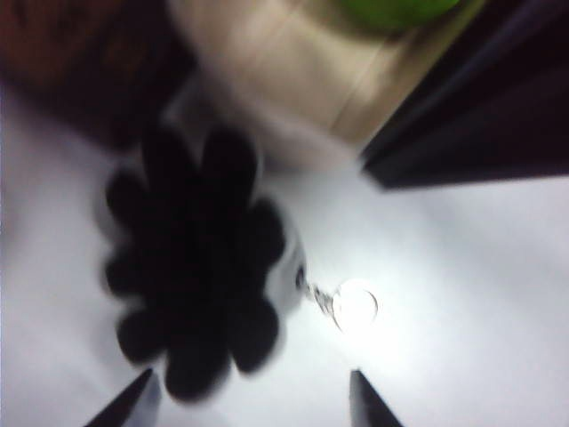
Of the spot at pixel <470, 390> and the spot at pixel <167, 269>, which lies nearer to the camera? spot at pixel <167, 269>
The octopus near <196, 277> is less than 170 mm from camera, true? Yep
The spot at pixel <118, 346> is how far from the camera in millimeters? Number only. 162
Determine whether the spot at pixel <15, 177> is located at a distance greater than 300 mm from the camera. Nope
